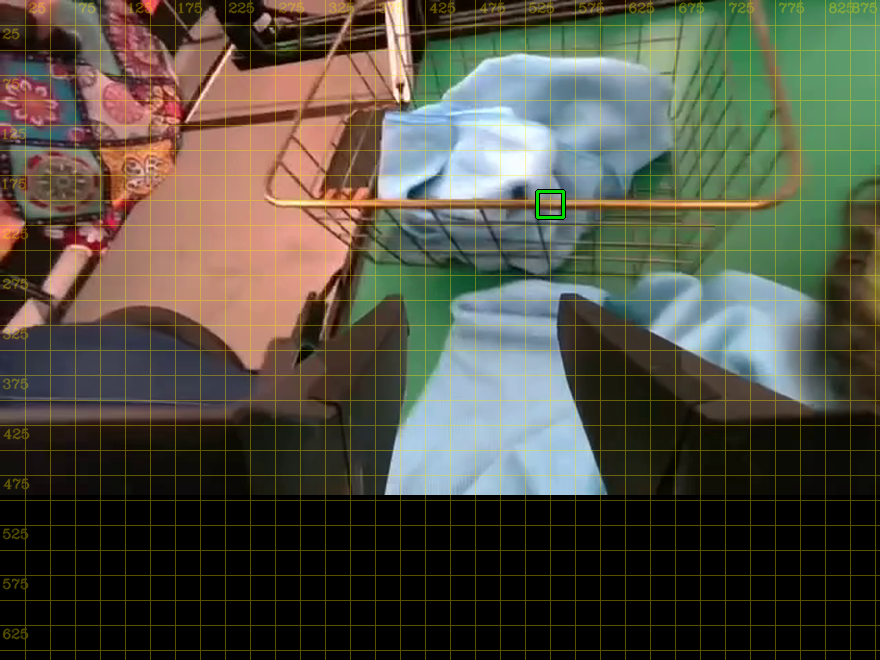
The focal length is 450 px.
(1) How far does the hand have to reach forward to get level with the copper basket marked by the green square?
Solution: That'd be 136 mm.
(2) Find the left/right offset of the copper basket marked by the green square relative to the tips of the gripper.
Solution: Something like 49 mm right.
